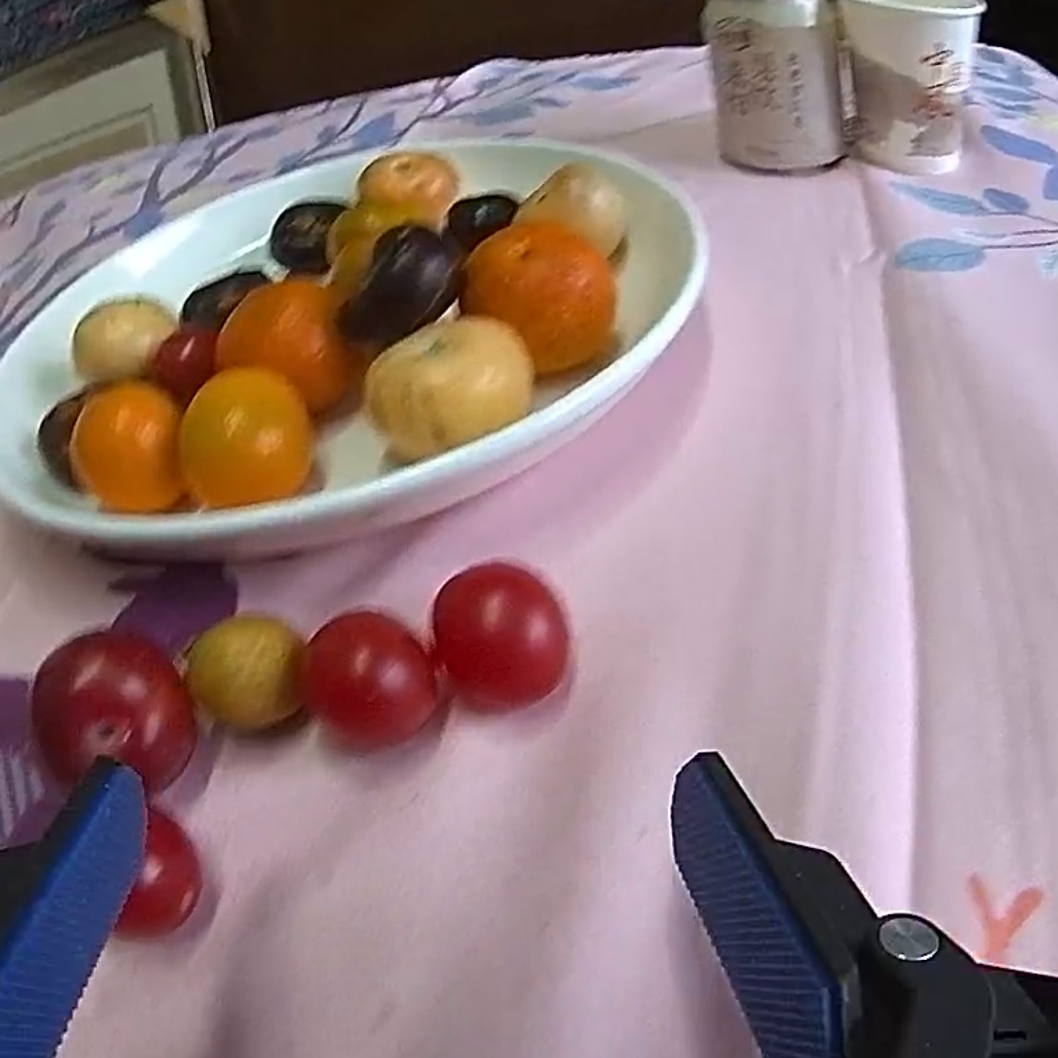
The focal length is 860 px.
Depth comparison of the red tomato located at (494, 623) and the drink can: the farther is the drink can.
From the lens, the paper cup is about 26.5 centimetres away.
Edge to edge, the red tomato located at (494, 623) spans 2.8 centimetres.
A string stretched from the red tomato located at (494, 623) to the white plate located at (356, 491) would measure 4.2 centimetres.
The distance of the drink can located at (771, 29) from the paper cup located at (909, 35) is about 6.2 centimetres.
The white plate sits 18.5 centimetres from the camera.
